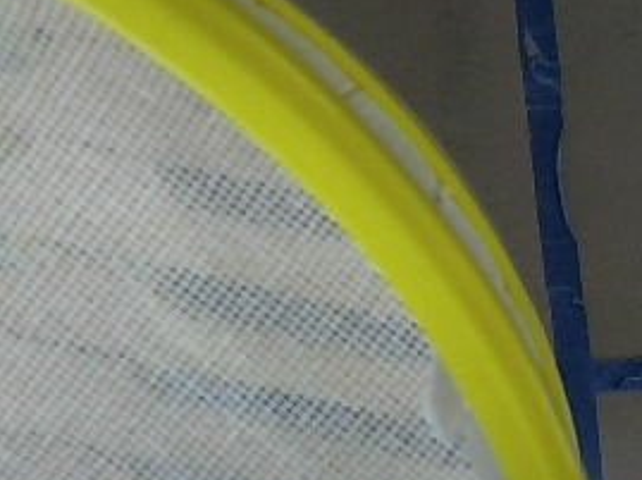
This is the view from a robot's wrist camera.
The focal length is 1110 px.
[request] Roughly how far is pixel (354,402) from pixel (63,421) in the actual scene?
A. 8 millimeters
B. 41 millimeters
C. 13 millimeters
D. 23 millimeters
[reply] B
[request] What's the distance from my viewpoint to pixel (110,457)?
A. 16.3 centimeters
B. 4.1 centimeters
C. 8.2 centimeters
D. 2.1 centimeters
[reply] A
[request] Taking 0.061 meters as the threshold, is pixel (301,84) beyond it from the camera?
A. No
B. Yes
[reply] B
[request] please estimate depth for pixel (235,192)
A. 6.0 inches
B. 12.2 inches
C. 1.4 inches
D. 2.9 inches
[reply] A
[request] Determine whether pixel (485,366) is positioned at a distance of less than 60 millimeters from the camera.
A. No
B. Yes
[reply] A
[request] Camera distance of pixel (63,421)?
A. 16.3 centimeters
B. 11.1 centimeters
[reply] A
